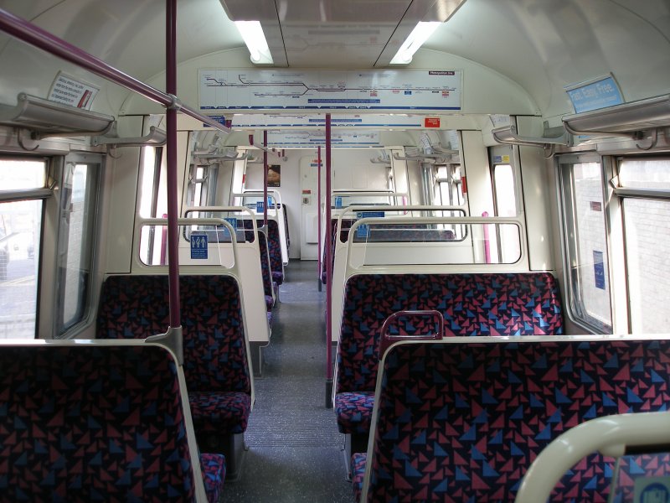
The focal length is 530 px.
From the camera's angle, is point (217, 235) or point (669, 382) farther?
point (217, 235)

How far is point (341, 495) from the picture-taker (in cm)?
307

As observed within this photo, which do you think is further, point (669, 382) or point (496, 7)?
point (496, 7)

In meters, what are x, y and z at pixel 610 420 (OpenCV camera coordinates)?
(0.40, 0.25, 0.77)

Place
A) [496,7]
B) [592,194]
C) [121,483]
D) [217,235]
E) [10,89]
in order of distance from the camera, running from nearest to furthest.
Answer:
[121,483] → [10,89] → [496,7] → [592,194] → [217,235]

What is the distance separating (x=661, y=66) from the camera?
2.42 metres

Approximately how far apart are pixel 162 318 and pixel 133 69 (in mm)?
1712

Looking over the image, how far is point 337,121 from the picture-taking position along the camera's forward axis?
589 centimetres

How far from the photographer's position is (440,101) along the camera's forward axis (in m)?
4.05

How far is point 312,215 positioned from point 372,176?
1687mm

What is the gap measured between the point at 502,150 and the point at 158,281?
11.3 feet

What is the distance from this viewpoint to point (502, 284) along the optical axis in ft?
12.1

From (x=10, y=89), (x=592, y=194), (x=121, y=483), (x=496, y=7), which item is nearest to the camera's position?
(x=121, y=483)

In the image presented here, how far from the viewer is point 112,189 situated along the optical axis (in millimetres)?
4168

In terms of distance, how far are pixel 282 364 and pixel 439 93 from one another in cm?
309

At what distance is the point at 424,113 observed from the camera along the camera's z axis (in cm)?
407

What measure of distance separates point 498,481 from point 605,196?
230 centimetres

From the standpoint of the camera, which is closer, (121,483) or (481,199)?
(121,483)

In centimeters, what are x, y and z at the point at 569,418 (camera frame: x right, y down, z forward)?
(85, 61, 191)

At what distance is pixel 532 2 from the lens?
9.37ft

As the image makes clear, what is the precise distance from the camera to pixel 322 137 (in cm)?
860

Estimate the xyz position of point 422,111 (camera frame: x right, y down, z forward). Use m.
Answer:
(0.67, -1.07, 4.06)

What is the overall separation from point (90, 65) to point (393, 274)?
2.43 metres
